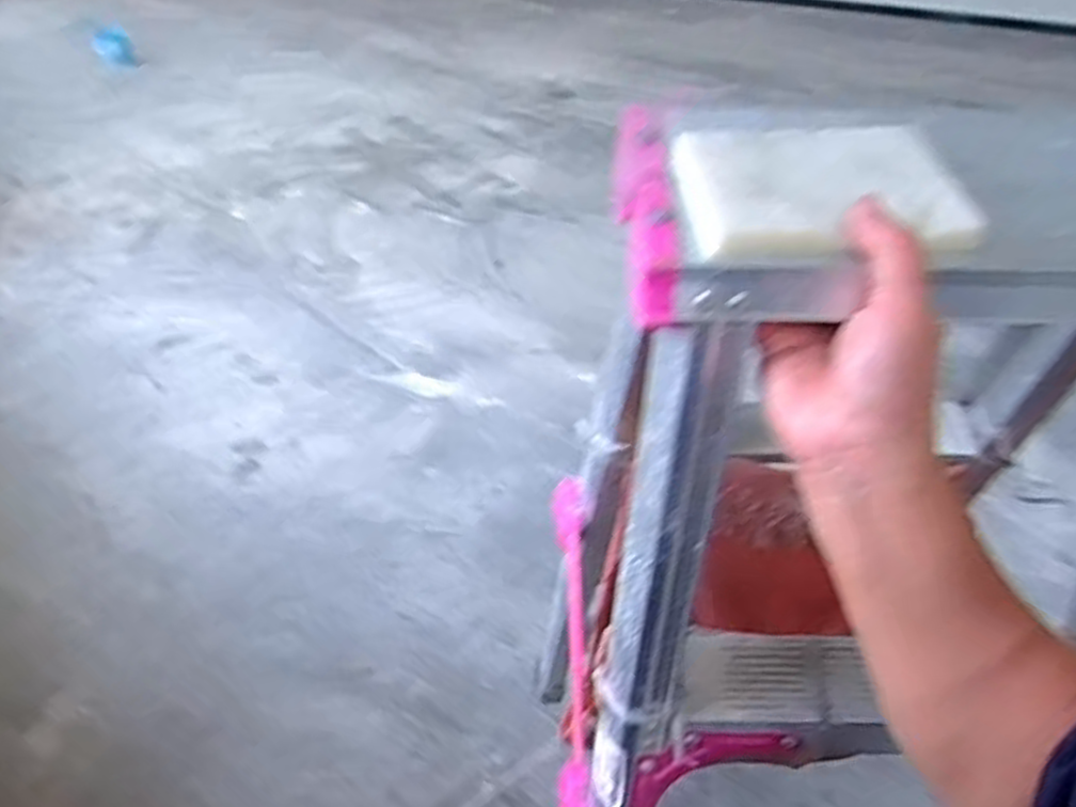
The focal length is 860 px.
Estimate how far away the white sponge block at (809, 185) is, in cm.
40.1
